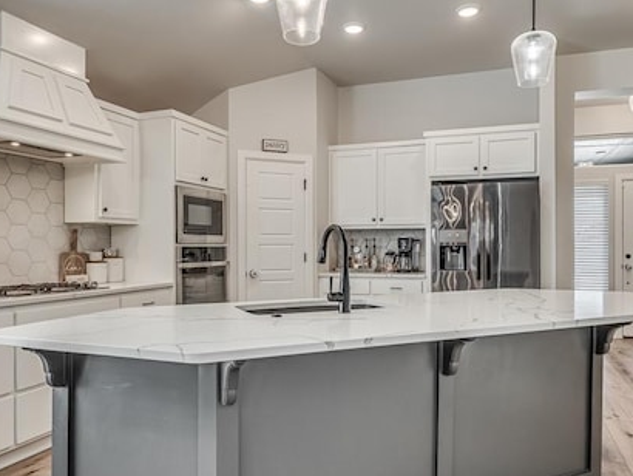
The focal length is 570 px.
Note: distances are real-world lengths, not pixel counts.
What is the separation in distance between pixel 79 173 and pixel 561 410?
127 inches

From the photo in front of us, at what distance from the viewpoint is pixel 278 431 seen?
189 centimetres

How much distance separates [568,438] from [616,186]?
5.48m

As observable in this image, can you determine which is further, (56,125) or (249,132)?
(249,132)

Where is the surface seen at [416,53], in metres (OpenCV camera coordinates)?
(0.81, -1.53, 4.84)

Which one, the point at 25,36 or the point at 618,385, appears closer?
the point at 25,36

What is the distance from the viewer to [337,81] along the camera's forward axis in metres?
5.59

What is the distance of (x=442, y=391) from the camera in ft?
7.30

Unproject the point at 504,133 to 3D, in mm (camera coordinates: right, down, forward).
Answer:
(1543, -862, 4899)

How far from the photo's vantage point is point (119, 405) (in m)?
1.89

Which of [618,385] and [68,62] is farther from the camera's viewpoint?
[618,385]

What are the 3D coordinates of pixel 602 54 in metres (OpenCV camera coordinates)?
(2.29, -1.47, 4.82)

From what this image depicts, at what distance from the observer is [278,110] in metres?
5.17

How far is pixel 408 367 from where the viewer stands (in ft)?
7.10

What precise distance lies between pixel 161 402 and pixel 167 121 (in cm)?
284

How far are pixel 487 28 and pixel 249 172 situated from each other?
216 centimetres

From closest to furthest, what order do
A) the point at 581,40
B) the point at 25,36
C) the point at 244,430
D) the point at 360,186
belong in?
the point at 244,430, the point at 25,36, the point at 581,40, the point at 360,186

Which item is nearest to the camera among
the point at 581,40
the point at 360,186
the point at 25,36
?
the point at 25,36

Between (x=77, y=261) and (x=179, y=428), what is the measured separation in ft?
8.25

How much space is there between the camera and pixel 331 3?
385 centimetres

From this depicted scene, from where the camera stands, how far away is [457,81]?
545 cm

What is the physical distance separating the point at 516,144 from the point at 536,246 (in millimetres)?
874

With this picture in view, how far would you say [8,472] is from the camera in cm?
282
